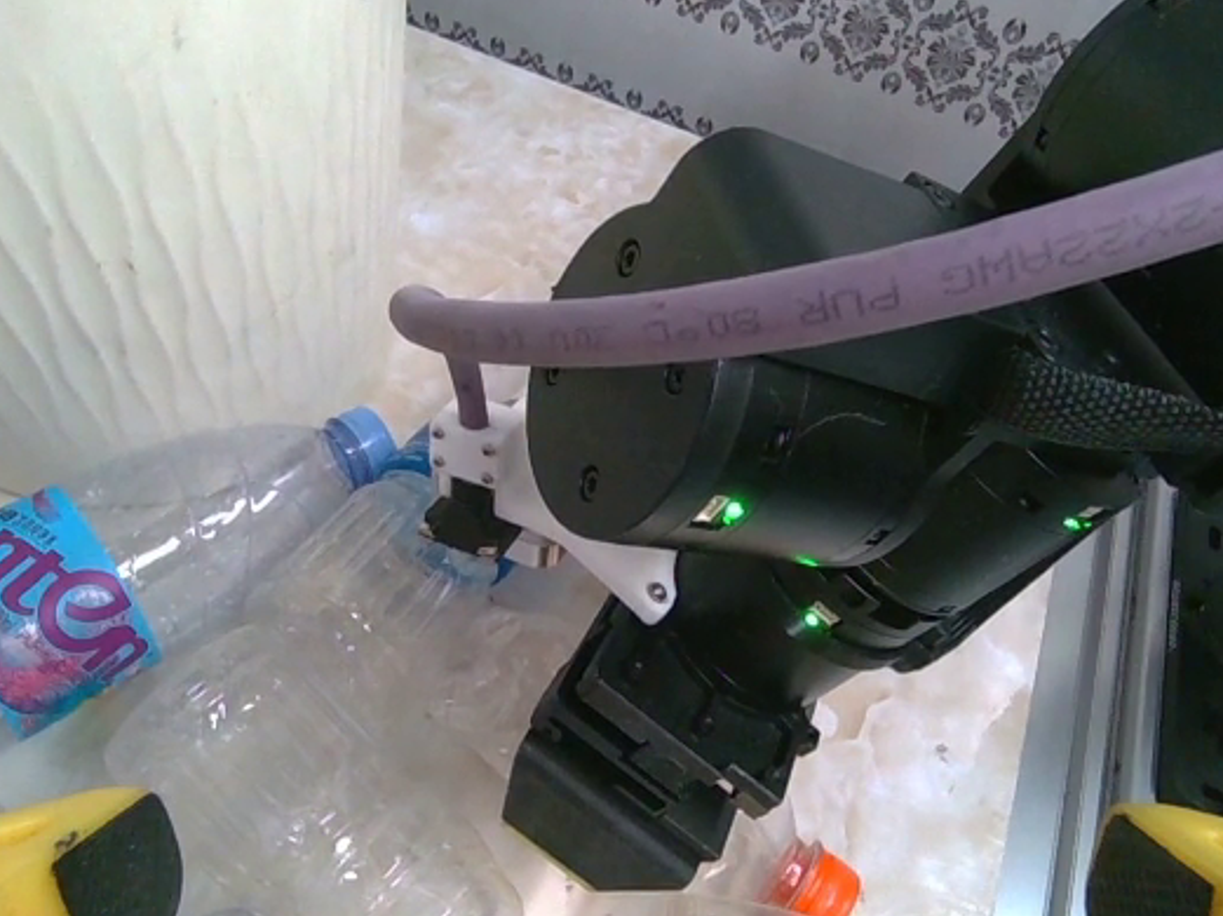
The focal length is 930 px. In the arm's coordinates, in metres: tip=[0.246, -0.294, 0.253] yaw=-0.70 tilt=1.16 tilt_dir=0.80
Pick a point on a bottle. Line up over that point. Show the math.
Bottle: at (43, 602)
Spot straight below the gripper: below the picture
Error right in the picture ≈ -0.156 m
Error up in the picture ≈ 0.122 m
Picture right, in the arm's axes = (cos(yaw), sin(yaw)) = (cos(-0.70), sin(-0.70)) = (0.765, -0.644)
Picture up, in the arm's axes = (-sin(yaw), cos(yaw)) = (0.644, 0.765)
Move = error right × picture right + error up × picture up = -0.156 × (0.765, -0.644) + 0.122 × (0.644, 0.765) = (-0.041, 0.194) m
Goal = tip + move = (0.246, -0.294) + (-0.041, 0.194) = (0.205, -0.100) m
Length of the move = √((-0.041)² + 0.194²) = 0.198 m
Lined up to begin with (within 0.02 m)? 0.198 ≥ 0.02, so no
